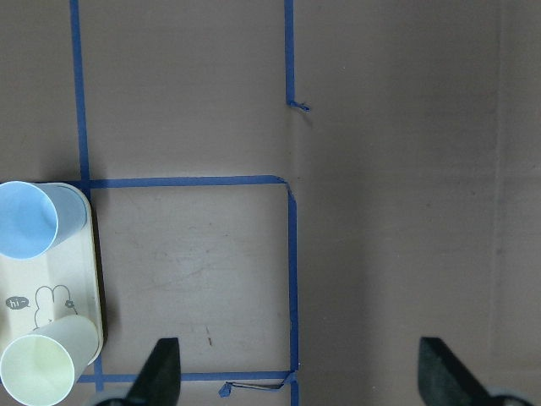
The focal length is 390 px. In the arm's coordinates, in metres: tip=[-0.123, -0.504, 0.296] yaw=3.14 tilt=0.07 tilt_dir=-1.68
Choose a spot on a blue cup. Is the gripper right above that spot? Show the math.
Blue cup: at (40, 215)
Where the gripper would land: (283, 240)
Error right in the picture ≈ -0.282 m
Error up in the picture ≈ 0.037 m
Picture right, in the arm's axes = (cos(yaw), sin(yaw)) = (cos(3.14), sin(3.14)) = (-1.000, 0.002)
Picture up, in the arm's axes = (-sin(yaw), cos(yaw)) = (-0.002, -1.000)
Move = error right × picture right + error up × picture up = -0.282 × (-1.000, 0.002) + 0.037 × (-0.002, -1.000) = (0.282, -0.038) m
Goal = tip + move = (-0.123, -0.504) + (0.282, -0.038) = (0.159, -0.542) m
Distance to move = √(0.282² + (-0.038)²) = 0.285 m
Lined up (within 0.02 m)? 0.285 ≥ 0.02, so no
